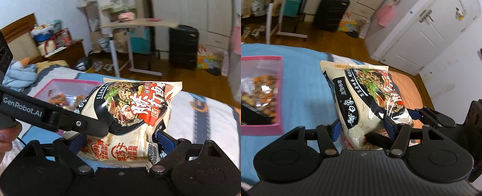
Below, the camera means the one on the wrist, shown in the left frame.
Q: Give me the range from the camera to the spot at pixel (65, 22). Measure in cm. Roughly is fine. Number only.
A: 134
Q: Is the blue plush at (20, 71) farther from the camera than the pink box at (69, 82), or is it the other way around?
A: blue plush
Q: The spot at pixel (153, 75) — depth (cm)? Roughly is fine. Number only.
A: 140
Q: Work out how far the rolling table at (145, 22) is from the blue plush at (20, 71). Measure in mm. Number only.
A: 1011
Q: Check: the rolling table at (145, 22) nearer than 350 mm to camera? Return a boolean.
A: False
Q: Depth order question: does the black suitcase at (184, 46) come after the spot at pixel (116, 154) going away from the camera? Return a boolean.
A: True
